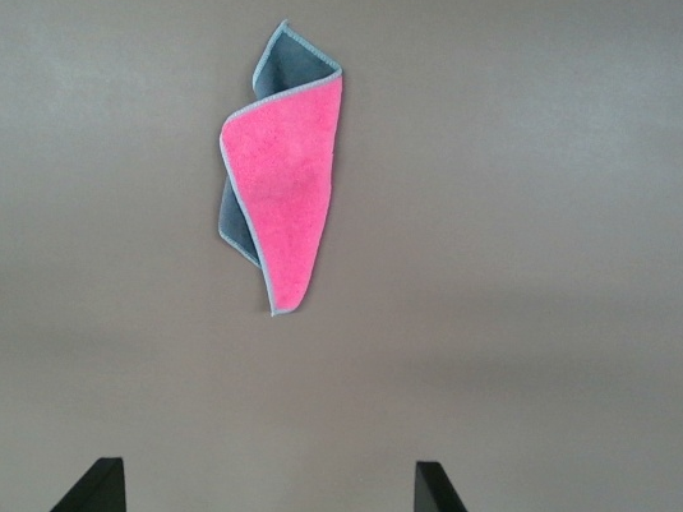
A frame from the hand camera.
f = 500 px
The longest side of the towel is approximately 269 mm.
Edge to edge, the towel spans 118 mm.
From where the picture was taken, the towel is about 533 mm away.
